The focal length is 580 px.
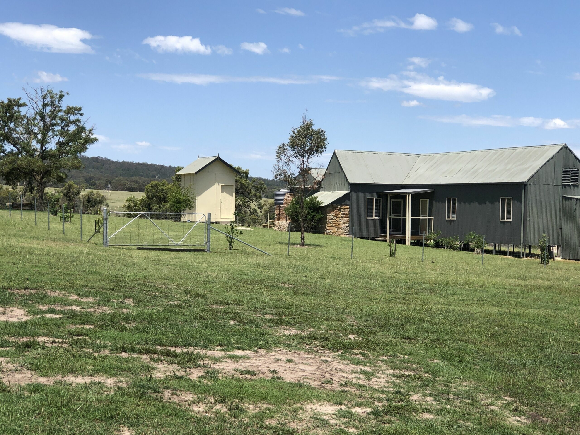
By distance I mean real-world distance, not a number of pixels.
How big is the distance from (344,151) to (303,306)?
3358 cm

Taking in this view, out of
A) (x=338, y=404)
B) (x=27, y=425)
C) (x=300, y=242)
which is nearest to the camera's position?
(x=27, y=425)

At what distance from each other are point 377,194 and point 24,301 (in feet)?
112

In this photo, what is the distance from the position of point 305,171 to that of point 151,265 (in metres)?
15.8

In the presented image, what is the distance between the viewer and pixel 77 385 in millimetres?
6535

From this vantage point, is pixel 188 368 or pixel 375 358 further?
pixel 375 358

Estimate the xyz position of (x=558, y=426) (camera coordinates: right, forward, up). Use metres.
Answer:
(3.03, 6.50, -2.36)

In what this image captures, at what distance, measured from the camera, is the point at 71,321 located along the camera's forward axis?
9562mm

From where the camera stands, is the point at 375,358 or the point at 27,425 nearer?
the point at 27,425

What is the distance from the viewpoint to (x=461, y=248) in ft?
126

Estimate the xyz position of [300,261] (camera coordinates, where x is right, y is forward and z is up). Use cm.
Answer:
(42, 2273, -172)

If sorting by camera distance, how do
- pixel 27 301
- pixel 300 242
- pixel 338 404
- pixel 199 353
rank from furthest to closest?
pixel 300 242 → pixel 27 301 → pixel 199 353 → pixel 338 404

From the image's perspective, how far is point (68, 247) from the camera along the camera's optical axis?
835 inches

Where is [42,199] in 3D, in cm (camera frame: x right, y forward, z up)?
(-2168, 5050, 162)

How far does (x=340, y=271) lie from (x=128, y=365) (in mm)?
12728

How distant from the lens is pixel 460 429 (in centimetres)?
617

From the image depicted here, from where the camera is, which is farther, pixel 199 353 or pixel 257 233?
pixel 257 233

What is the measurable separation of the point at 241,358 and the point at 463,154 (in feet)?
122

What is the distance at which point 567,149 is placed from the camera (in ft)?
119

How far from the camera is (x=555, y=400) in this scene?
24.2ft

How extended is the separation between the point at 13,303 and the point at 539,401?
8.91 metres

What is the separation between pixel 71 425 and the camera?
551cm

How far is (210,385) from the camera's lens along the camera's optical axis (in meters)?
7.00
